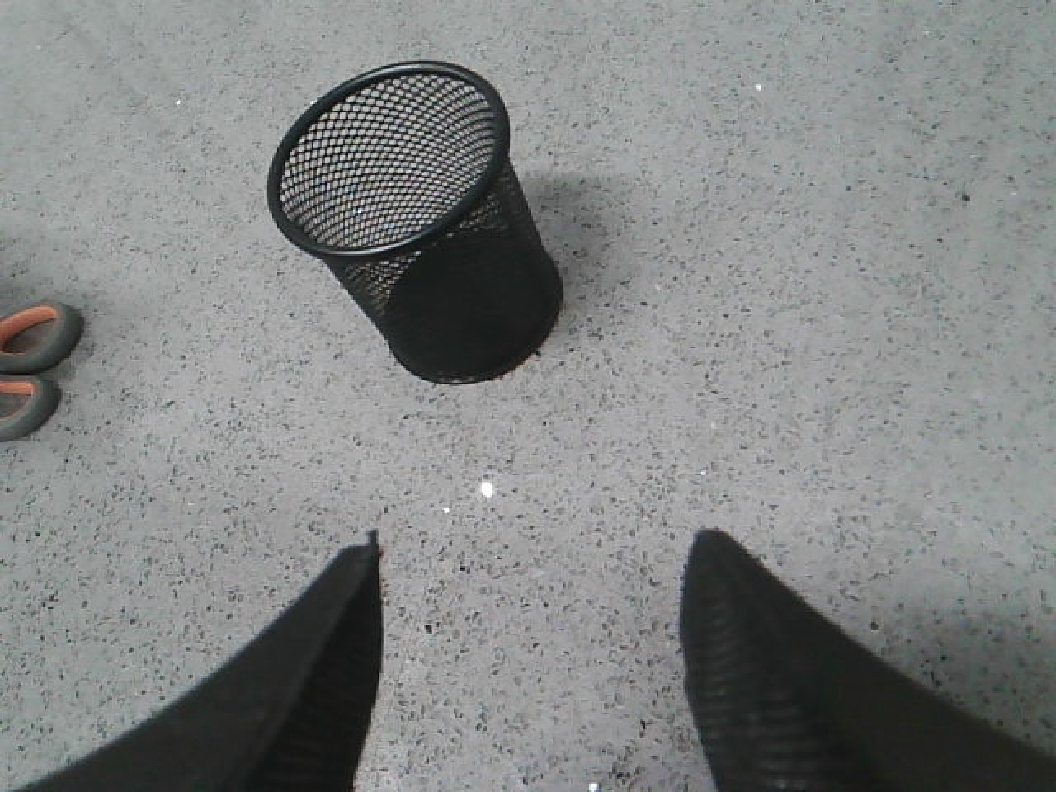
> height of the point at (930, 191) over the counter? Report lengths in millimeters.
0 mm.
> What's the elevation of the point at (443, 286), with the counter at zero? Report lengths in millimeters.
64 mm.
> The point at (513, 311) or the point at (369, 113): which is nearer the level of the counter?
The point at (513, 311).
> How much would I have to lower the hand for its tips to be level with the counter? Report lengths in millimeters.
166 mm.
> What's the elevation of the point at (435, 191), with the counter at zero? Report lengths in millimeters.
42 mm.
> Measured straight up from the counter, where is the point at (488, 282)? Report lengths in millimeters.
53 mm.
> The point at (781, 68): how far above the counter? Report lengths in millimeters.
0 mm.
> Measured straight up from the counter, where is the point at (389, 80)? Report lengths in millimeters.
93 mm.
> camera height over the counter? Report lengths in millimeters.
280 mm.
